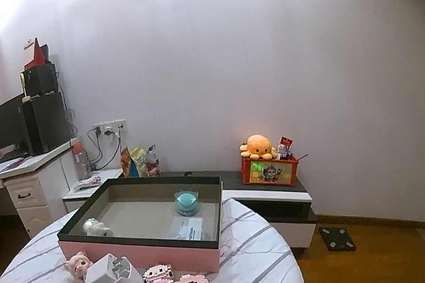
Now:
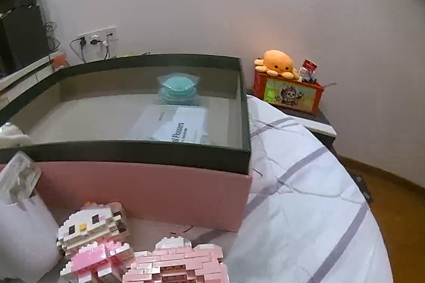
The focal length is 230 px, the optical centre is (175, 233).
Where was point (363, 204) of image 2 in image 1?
[285, 253]
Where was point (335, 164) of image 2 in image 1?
[271, 235]
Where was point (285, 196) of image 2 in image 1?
[240, 255]
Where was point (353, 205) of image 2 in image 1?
[278, 254]
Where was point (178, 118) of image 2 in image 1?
[190, 224]
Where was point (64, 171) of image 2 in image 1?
[145, 250]
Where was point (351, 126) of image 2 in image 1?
[328, 186]
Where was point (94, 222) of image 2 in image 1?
[160, 271]
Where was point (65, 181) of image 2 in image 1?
[144, 254]
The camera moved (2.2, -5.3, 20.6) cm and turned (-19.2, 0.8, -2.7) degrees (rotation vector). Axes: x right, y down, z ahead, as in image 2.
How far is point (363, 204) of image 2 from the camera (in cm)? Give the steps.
Same point in image 1: (285, 253)
Lens distortion: too large to triangulate
Depth by eye: about 14.8 cm
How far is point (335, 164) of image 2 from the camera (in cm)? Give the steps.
Same point in image 1: (271, 235)
Lens distortion: too large to triangulate
Depth by eye: about 17.6 cm
